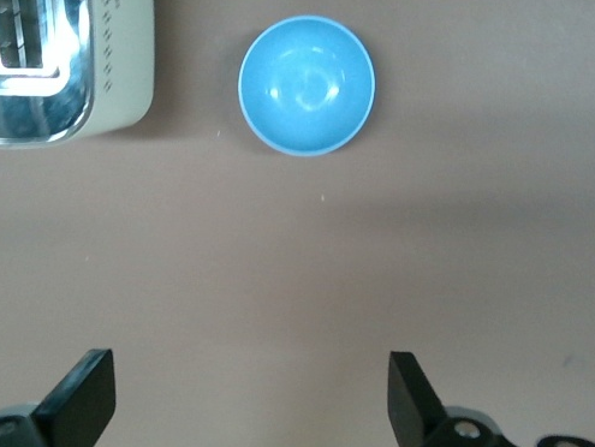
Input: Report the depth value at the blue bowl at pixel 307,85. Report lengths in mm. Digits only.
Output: 491
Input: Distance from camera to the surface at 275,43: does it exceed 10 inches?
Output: yes
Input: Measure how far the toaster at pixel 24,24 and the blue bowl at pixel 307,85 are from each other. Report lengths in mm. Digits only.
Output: 266
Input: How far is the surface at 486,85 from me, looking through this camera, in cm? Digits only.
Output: 50.6
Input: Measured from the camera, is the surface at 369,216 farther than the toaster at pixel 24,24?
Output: yes
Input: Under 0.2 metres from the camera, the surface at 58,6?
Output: no
